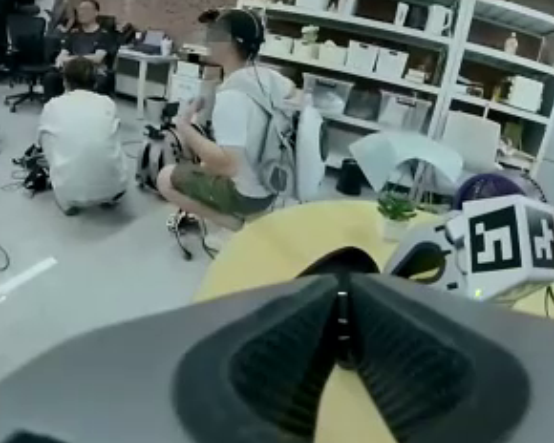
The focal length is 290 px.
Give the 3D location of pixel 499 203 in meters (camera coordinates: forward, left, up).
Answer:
(0.199, -0.183, 0.005)

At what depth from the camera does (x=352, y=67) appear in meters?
2.044

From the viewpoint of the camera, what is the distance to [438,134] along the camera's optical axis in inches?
78.90

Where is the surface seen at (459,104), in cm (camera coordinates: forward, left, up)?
(204.7, -159.5, 97.4)

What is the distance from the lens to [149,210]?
1784mm

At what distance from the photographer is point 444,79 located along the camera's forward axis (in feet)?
5.936

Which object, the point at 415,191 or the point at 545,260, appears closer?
the point at 545,260

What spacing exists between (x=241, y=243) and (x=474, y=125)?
2140 millimetres

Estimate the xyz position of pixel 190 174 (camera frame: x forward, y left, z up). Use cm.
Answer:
(130.8, 39.5, 19.9)

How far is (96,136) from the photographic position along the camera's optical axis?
1.363 metres

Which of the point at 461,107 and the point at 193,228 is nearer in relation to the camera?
the point at 193,228

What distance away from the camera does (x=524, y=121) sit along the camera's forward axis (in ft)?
6.414

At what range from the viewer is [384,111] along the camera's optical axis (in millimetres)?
2060

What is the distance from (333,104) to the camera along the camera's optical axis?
222.8cm

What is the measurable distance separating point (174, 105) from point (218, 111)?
0.825 m

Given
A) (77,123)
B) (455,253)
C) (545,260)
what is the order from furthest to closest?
1. (77,123)
2. (455,253)
3. (545,260)

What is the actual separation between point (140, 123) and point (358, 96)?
2.380 meters

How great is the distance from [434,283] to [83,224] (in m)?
1.756

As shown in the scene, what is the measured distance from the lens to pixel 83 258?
136.7cm

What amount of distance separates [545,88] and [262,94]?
2.494 metres

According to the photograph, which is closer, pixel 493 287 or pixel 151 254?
pixel 493 287

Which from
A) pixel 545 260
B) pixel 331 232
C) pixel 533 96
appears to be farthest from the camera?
pixel 533 96

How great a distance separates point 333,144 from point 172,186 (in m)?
1.700
